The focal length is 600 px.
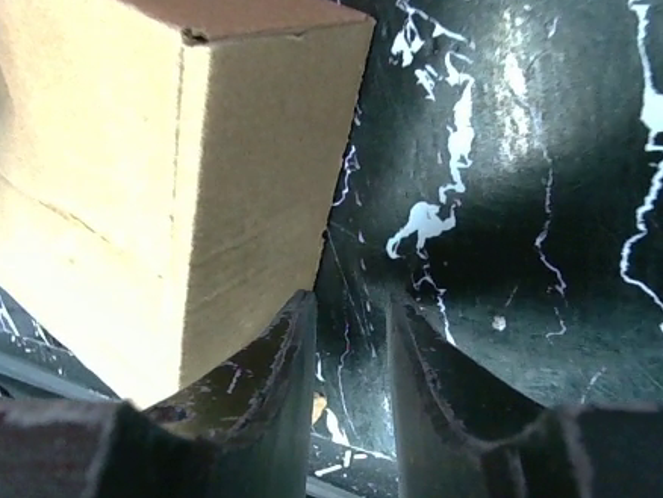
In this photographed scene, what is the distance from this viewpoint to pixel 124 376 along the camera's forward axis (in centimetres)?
16.4

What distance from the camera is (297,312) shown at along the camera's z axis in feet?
0.42

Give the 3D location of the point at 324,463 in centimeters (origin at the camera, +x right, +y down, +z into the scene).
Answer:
(-0.2, 8.0, 22.2)

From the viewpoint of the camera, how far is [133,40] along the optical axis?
102 millimetres

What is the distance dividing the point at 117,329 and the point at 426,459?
0.10 meters

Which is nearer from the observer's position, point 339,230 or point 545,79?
point 545,79

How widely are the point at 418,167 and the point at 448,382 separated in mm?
63

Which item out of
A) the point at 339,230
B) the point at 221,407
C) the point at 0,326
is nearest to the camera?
the point at 221,407

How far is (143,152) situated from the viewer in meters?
0.11

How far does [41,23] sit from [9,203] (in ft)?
0.21

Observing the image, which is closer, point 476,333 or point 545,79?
point 545,79

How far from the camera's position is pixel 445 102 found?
12.7cm

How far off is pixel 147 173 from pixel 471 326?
0.08m

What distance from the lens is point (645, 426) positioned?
0.03 metres

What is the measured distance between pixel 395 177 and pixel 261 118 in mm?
42

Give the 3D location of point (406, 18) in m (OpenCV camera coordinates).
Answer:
(0.016, -0.050, 0.126)

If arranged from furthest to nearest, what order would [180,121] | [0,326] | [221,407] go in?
[0,326]
[180,121]
[221,407]

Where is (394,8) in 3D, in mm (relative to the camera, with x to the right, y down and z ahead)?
(14, -52, 127)

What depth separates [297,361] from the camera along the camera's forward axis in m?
0.11

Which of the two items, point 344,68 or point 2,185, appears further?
point 2,185

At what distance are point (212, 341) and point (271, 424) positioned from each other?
69mm

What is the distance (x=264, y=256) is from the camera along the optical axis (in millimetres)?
141

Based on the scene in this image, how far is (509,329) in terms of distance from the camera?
5.47 inches
